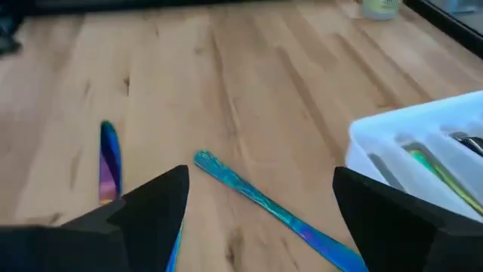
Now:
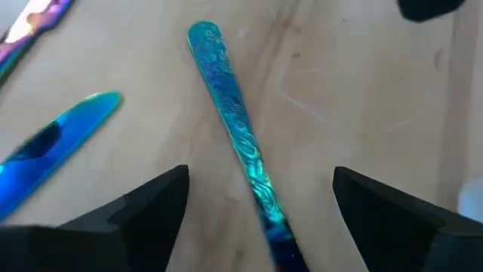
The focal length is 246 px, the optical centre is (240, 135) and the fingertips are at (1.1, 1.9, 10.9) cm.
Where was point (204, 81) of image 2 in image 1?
[218, 177]
